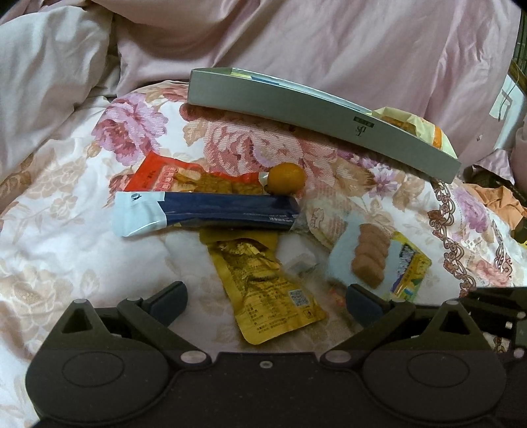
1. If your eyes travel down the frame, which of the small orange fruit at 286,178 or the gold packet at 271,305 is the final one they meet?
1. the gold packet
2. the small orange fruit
1.
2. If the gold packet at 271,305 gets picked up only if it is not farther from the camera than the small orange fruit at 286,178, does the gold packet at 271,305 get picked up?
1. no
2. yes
2.
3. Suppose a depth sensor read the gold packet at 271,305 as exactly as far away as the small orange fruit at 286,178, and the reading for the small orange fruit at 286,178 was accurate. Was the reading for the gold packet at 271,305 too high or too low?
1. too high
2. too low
1.
